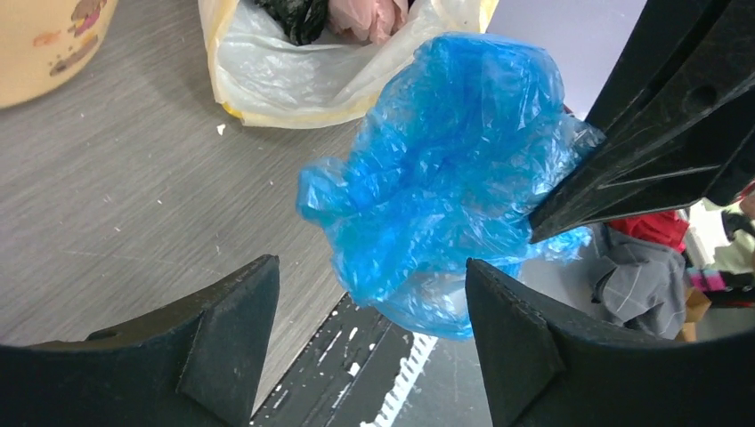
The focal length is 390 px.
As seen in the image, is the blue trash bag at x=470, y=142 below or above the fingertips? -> above
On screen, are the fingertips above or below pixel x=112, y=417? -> above
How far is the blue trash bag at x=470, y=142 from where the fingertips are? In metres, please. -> 0.07 metres
